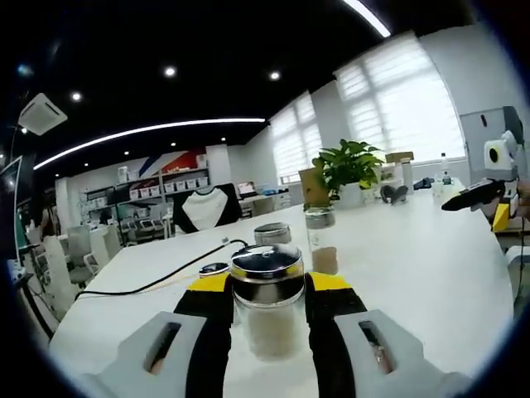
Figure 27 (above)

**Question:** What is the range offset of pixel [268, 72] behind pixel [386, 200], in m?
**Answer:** 1.83m.

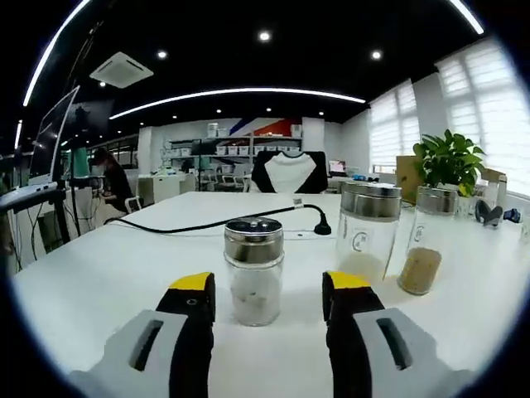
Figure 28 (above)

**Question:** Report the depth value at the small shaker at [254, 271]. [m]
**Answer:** 0.11m.

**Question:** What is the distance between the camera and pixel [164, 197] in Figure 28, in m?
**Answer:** 2.86m.

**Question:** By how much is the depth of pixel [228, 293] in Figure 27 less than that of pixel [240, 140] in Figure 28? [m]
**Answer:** 4.85m.

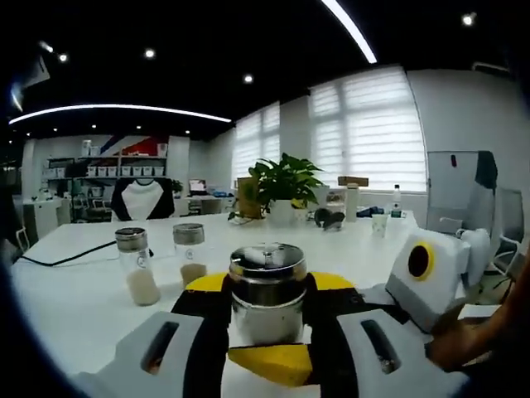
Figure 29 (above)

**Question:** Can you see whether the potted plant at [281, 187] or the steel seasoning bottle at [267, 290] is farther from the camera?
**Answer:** The potted plant.

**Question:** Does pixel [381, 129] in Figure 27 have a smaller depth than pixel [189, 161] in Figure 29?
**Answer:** Yep.

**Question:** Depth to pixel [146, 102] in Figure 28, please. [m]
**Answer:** 3.25m.

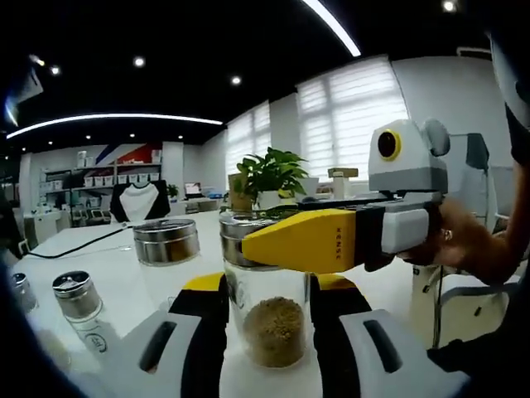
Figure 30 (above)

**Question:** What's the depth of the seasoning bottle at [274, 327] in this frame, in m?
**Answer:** 0.08m.

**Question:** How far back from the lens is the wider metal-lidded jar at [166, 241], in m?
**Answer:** 0.10m.

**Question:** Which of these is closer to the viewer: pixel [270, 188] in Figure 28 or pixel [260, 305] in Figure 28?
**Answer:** Pixel [260, 305] in Figure 28.

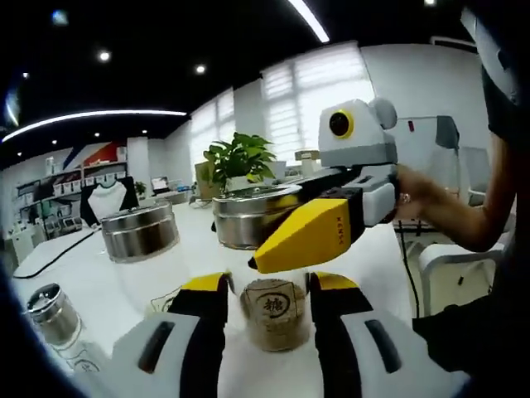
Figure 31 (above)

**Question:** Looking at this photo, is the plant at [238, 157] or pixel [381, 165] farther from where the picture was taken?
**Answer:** The plant at [238, 157].

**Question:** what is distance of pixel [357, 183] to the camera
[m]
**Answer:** 0.10m.

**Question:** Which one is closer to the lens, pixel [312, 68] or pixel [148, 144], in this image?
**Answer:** Pixel [312, 68].

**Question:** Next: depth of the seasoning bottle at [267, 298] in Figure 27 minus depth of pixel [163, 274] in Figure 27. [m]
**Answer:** -0.29m.

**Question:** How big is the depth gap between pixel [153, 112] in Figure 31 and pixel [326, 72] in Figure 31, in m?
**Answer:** 0.85m.

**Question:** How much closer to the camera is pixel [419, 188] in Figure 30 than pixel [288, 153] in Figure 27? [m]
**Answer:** 3.82m.

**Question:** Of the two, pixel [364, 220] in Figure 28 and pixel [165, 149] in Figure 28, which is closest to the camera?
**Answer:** Pixel [364, 220] in Figure 28.

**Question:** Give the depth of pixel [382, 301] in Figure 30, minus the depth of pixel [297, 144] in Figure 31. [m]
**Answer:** -2.25m.

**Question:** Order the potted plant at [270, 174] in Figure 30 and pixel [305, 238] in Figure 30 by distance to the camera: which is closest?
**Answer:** Pixel [305, 238] in Figure 30.

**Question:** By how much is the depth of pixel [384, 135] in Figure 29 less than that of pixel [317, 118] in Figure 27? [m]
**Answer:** 1.10m.

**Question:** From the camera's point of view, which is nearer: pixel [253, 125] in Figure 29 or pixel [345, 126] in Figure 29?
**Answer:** Pixel [345, 126] in Figure 29.

